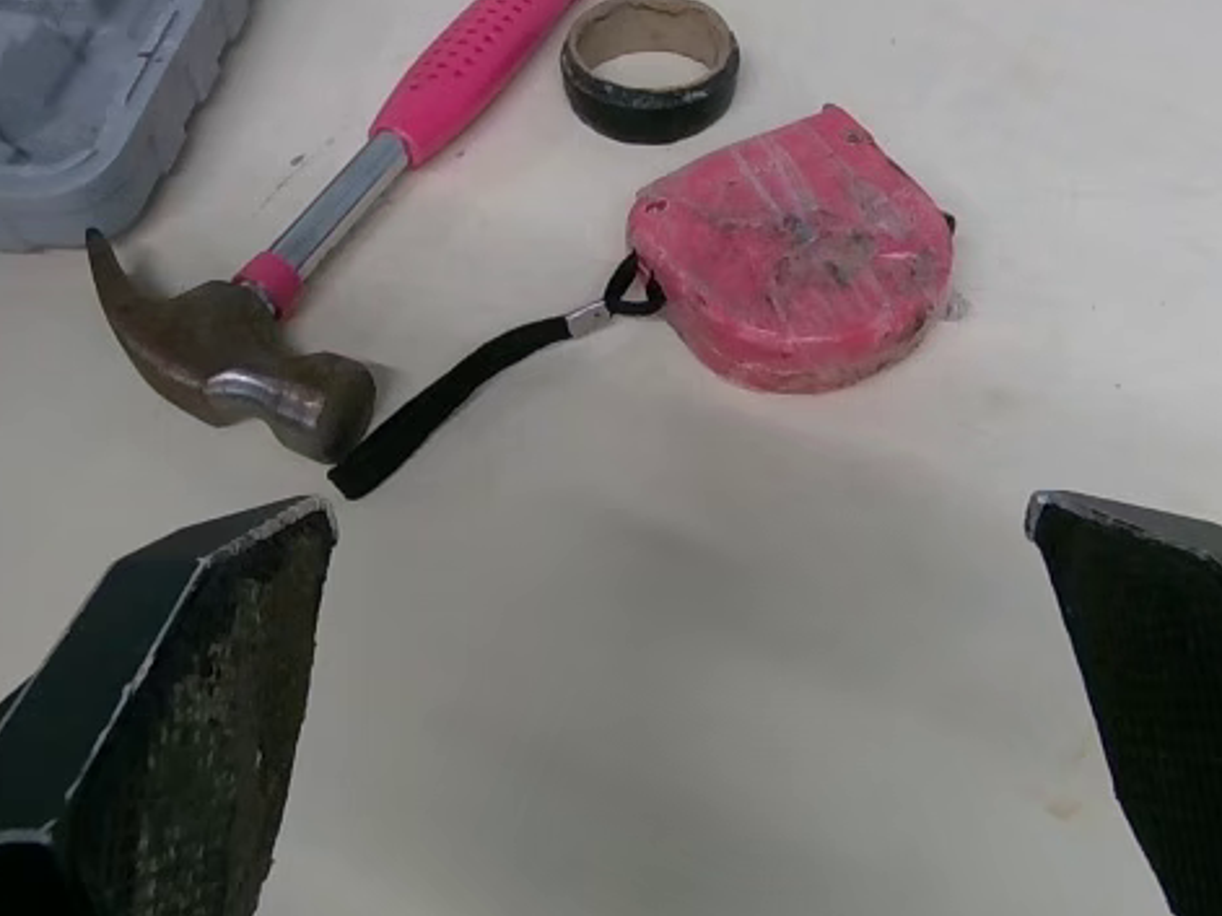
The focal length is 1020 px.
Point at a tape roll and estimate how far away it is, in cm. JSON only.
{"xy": [626, 24], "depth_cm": 25.7}
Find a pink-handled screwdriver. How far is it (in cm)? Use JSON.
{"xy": [483, 50], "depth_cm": 24.7}
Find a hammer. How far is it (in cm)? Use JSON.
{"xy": [206, 349], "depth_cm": 19.8}
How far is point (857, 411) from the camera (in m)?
0.200
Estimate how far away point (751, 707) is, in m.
0.162
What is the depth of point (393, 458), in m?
0.193
